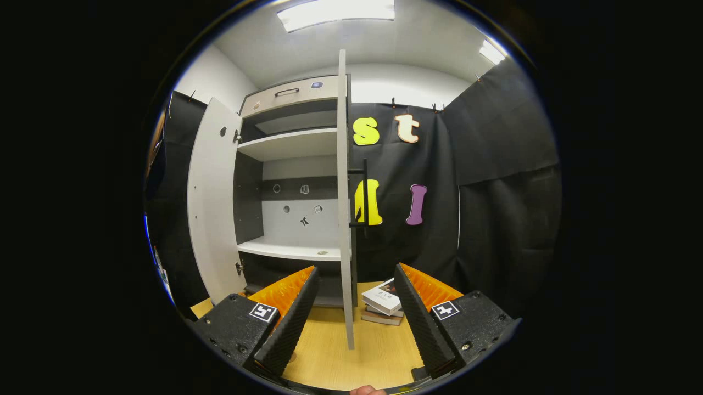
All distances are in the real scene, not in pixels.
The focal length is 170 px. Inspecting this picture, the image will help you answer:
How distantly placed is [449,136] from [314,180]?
105.8cm

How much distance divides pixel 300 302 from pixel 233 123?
0.707 m

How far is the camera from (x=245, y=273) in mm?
537

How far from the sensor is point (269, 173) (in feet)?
2.370

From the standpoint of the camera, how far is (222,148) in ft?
1.302

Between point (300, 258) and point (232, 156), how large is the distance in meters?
0.493

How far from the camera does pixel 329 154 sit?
0.662 metres

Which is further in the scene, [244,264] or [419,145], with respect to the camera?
[419,145]

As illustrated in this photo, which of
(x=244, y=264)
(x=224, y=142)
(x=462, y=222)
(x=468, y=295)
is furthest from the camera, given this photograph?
(x=462, y=222)

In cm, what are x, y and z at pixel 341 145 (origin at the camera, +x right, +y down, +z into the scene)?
(-1.7, -11.9, 24.7)

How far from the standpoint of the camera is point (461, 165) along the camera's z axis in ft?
3.018

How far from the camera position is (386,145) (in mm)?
980

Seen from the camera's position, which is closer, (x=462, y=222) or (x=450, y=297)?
(x=450, y=297)

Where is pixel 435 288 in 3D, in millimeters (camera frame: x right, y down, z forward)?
(60, 63, 94)

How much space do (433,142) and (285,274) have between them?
1.302 meters

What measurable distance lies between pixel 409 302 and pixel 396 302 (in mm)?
481

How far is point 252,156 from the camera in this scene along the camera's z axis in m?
0.586

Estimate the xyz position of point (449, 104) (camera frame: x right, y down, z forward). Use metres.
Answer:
(0.770, -0.951, 0.821)

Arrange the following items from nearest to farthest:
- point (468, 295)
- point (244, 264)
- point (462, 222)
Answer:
point (468, 295)
point (244, 264)
point (462, 222)

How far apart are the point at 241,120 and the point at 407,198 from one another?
1037 mm

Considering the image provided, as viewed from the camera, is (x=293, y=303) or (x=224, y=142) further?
(x=224, y=142)

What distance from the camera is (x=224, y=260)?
0.434 metres

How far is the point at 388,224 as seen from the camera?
1.010 metres
